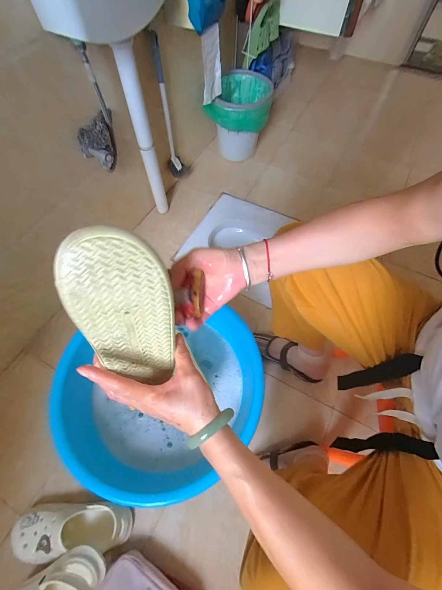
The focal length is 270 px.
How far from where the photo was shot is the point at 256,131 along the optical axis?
3.744 ft

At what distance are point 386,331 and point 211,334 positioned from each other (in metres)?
0.48

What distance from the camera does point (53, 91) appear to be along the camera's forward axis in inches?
23.61

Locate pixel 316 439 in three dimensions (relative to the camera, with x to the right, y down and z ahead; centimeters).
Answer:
(26.5, 39.9, 74.0)

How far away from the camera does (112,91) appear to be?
718 mm

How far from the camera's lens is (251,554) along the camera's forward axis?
31.5 cm

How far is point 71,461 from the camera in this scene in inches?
22.14

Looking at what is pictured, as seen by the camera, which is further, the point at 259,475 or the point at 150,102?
the point at 150,102

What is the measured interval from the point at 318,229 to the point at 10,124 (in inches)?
26.72

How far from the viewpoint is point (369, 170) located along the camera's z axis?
1.30m

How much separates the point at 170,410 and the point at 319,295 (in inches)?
13.21

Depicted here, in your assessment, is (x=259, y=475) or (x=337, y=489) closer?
(x=259, y=475)

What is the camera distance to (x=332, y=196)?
1.31 m

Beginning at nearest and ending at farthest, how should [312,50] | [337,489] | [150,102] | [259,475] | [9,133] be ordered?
[259,475] < [337,489] < [9,133] < [150,102] < [312,50]

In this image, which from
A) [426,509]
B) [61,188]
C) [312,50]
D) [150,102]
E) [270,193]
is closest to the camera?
[426,509]

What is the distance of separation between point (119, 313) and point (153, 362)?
9.4 cm

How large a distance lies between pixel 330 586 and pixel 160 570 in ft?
1.89

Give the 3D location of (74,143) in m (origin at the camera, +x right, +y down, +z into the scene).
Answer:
(-0.378, -0.392, 0.692)

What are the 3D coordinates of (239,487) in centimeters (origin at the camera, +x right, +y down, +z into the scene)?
(2.0, 20.5, 28.5)

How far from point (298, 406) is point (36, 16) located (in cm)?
106.2

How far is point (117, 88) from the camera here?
715mm

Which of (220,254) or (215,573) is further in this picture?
(215,573)

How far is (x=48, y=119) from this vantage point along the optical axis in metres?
0.62
